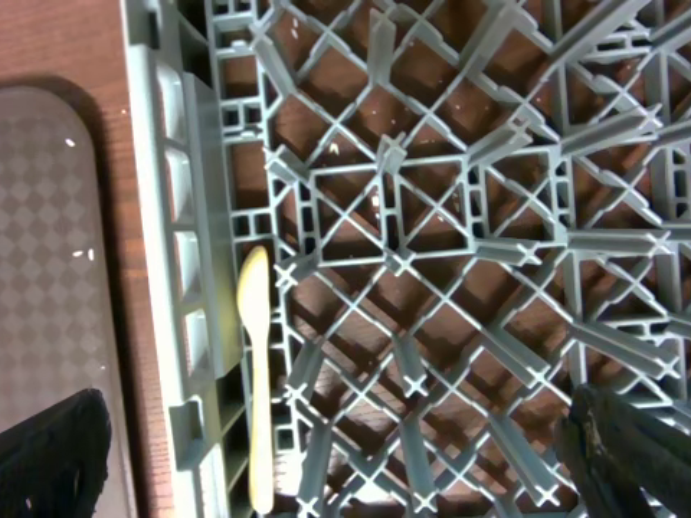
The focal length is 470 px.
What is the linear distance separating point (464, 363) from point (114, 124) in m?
0.27

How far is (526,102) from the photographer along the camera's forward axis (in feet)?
0.85

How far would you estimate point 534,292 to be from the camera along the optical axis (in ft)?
0.88

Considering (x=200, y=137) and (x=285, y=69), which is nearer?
(x=285, y=69)

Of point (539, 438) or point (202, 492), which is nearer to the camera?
point (202, 492)

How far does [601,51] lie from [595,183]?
0.245 feet

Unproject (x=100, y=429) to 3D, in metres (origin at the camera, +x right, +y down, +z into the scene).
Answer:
(-0.049, 0.034, 0.092)

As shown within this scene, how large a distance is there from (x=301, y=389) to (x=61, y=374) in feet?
0.66

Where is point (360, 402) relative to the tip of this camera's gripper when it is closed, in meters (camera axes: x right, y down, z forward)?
(0.013, 0.058, 0.206)

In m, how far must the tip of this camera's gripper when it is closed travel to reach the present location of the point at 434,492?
0.14

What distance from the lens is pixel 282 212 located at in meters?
0.29

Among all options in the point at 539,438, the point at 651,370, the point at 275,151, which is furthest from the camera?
the point at 539,438

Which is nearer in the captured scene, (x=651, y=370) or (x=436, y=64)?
(x=651, y=370)

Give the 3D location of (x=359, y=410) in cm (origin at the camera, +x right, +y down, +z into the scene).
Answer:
(0.9, 9.8, 30.2)

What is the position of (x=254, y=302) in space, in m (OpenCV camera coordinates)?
(-0.053, 0.025, 0.268)

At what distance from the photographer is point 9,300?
0.31m

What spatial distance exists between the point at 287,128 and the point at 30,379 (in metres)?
0.24

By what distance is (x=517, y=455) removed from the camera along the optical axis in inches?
9.19

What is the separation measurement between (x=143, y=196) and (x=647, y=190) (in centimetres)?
27.5

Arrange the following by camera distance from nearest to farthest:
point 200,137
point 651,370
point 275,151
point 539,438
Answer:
point 651,370 → point 200,137 → point 275,151 → point 539,438

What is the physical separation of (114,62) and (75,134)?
0.174ft

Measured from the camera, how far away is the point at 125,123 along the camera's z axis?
0.975 feet

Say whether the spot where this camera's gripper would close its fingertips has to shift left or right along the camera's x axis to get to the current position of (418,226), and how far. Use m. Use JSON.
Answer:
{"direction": "right", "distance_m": 0.046}

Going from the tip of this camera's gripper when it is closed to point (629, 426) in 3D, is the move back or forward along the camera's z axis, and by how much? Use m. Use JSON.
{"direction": "back", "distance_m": 0.021}

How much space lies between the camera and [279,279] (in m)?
0.28

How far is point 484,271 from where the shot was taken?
29.1cm

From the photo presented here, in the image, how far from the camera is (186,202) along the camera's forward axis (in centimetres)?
23.1
